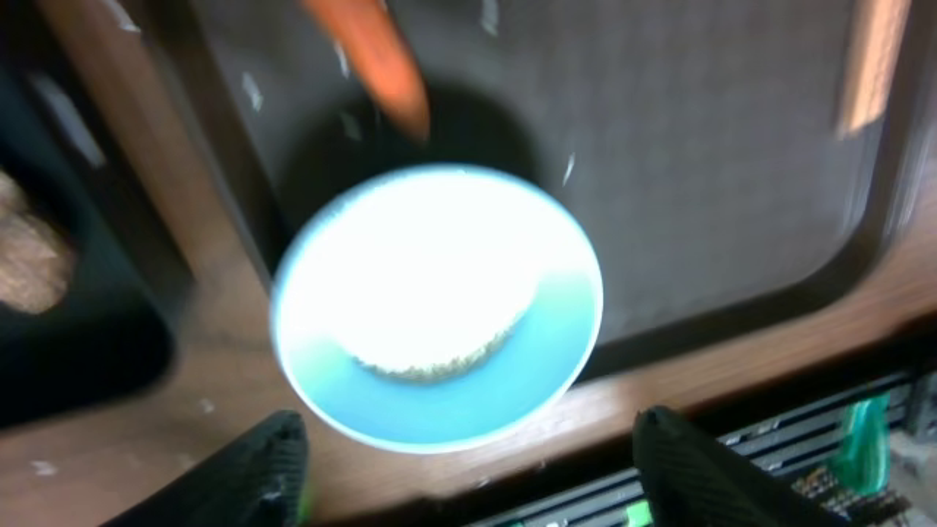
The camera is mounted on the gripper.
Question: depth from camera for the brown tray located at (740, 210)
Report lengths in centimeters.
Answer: 23 centimeters

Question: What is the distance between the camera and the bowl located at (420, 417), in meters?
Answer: 0.21 meters

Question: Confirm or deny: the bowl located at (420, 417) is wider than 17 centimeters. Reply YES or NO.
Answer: NO

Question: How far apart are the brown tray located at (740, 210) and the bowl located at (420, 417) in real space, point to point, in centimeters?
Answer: 18 centimeters

